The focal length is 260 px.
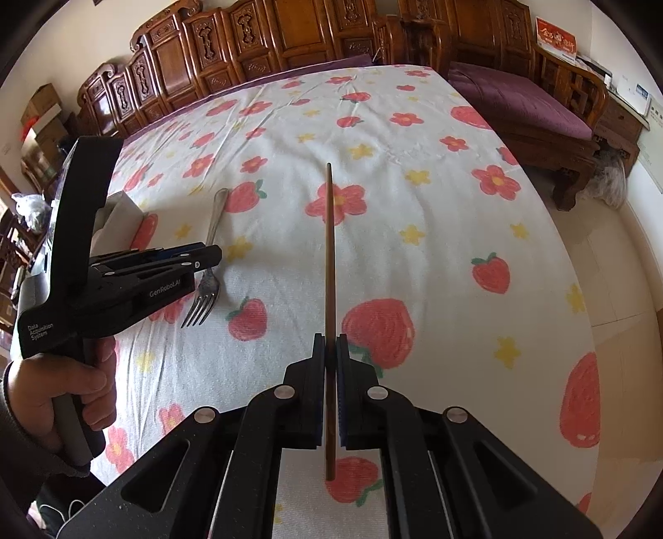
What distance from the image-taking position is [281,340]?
172 mm

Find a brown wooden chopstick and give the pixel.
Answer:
(329, 257)

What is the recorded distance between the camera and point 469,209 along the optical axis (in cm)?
19.7

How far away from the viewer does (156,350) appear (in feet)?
0.607

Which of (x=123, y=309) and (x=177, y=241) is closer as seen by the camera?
(x=123, y=309)

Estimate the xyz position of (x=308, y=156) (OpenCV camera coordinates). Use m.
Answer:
(-0.025, -0.143, 0.270)

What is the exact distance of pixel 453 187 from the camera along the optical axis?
8.35 inches

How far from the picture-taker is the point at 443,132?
259 mm

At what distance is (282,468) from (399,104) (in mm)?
449

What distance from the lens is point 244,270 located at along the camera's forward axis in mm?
206

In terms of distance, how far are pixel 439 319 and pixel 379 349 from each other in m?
0.045

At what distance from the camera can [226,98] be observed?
0.485 metres

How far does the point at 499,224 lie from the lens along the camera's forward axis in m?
0.185

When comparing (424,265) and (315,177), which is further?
(315,177)

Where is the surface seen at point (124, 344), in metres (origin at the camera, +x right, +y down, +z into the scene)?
(-0.212, 0.067, 0.194)

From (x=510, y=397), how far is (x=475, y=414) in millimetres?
29

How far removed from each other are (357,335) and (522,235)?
16.9 centimetres
